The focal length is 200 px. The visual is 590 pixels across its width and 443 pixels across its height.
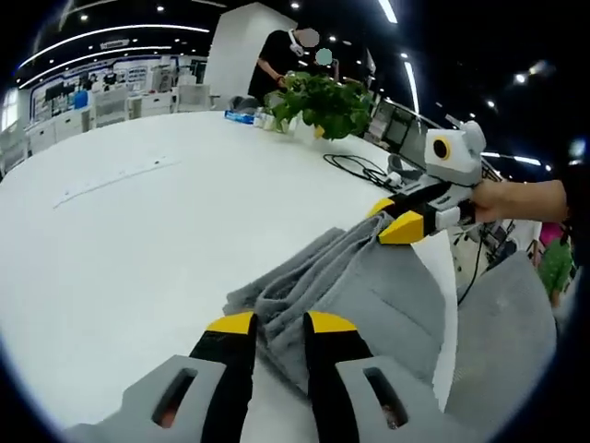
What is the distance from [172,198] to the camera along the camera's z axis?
0.241 metres

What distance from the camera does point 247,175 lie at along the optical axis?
351 millimetres

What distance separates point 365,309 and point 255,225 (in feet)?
0.551

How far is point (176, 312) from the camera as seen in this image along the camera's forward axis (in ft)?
0.430

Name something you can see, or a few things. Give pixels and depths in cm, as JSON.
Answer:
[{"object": "soft grey cloth towel", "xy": [369, 281], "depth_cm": 14.2}, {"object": "round white bench", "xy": [138, 231], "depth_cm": 17.9}]

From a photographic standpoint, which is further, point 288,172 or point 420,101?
point 420,101

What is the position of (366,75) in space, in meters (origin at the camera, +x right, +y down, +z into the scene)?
(0.725, -1.398, 1.328)

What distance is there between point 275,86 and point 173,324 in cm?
143.1

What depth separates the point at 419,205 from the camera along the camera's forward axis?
177 millimetres

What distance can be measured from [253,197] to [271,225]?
6.7 cm

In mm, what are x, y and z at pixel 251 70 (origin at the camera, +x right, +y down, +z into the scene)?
(-563, -2280, 2200)

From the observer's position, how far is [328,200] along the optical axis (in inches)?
14.11

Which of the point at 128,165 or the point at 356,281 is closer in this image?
the point at 356,281

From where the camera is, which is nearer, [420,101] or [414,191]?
[414,191]

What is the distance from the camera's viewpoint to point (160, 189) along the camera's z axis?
0.250 metres

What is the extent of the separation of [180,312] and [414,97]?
19.187ft

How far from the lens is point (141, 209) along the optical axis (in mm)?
206

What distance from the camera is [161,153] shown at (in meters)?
0.345
